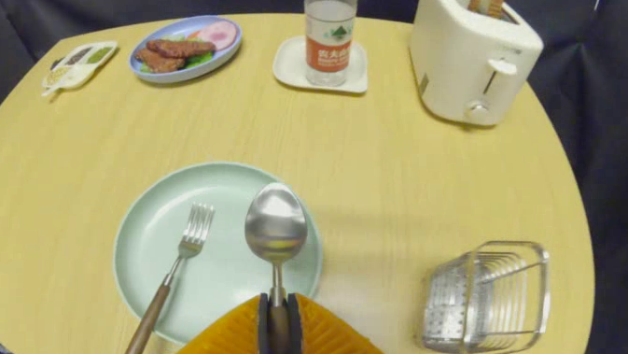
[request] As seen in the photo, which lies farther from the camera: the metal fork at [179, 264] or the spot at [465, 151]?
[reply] The spot at [465, 151].
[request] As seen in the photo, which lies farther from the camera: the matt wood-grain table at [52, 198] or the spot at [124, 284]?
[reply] The matt wood-grain table at [52, 198].
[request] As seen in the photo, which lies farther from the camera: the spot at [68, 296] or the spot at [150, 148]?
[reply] The spot at [150, 148].
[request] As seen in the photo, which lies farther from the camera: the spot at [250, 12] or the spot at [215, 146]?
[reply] The spot at [250, 12].
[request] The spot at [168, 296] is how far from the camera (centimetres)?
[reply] 24.1 cm.
